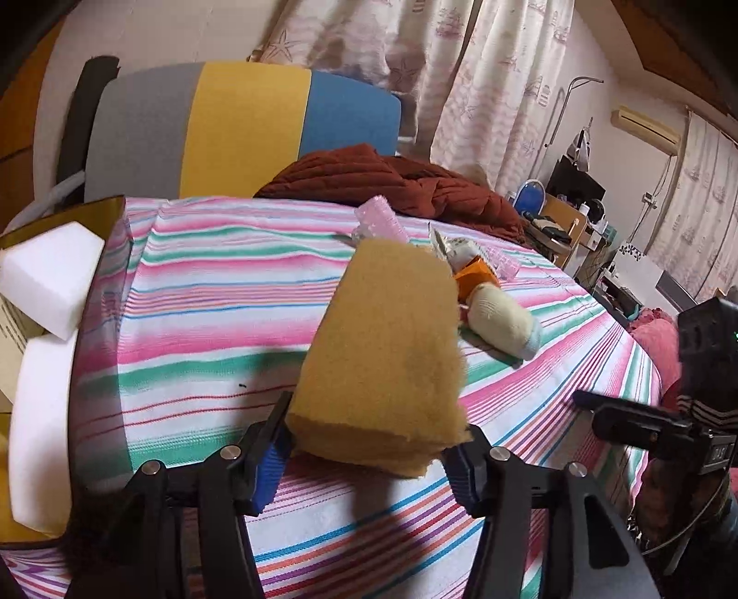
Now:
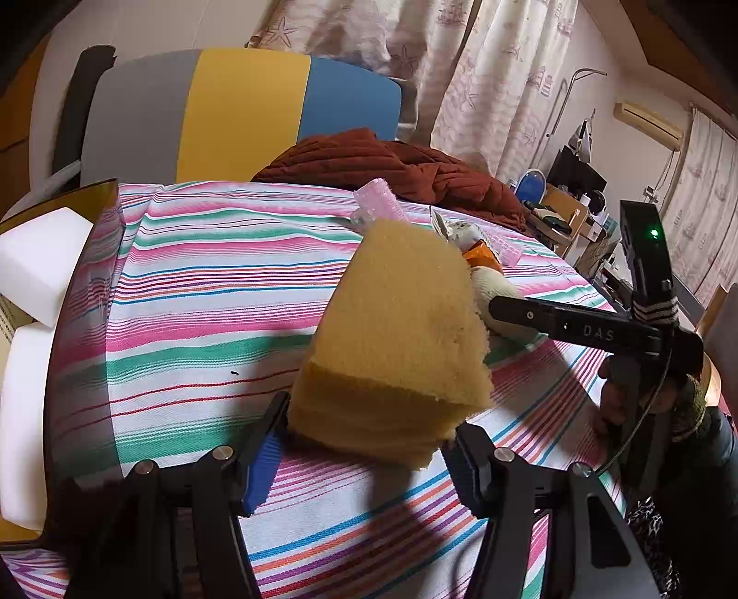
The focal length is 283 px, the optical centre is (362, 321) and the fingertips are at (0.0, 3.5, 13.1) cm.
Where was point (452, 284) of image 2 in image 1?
[435, 313]
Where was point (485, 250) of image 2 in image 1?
[482, 266]
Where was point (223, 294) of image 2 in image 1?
[230, 311]
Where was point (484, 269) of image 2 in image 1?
[481, 285]
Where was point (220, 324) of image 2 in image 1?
[227, 339]
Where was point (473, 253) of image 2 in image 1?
[470, 269]
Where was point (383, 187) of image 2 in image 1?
[383, 204]
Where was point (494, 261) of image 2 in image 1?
[491, 276]
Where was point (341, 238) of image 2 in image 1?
[342, 255]
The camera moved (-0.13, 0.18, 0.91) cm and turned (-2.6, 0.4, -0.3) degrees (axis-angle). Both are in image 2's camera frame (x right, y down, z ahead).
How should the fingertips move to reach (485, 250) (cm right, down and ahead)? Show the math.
In image 1: (482, 266)
Lens distortion: small
Without the rotation = (482, 266) rotated by (2.6, -0.4, 0.3) degrees = (481, 253)
Shift in x = 481 - 485 = -4 px, too small to triangulate
Depth ≈ 24.1 cm
Right of the camera ≈ 11.5 cm
Down from the camera ≈ -6.6 cm
Offset = (right, down, depth) - fingertips = (11.5, -6.6, 24.1) - (0.0, 3.5, 13.1) = (11.5, -10.1, 11.0) cm
Is that point where the fingertips would close? no
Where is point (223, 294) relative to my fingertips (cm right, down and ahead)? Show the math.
In image 1: (230, 311)
Lens distortion: small
Without the rotation = (230, 311) rotated by (2.6, -0.4, 0.3) degrees = (227, 297)
Shift in x = 227 - 223 = 4 px, too small to triangulate
Depth ≈ 16.6 cm
Right of the camera ≈ -8.9 cm
Down from the camera ≈ -1.7 cm
Offset = (right, down, depth) - fingertips = (-8.9, -1.7, 16.6) - (0.0, 3.5, 13.1) = (-8.9, -5.2, 3.5) cm
Is that point where the fingertips would close? no
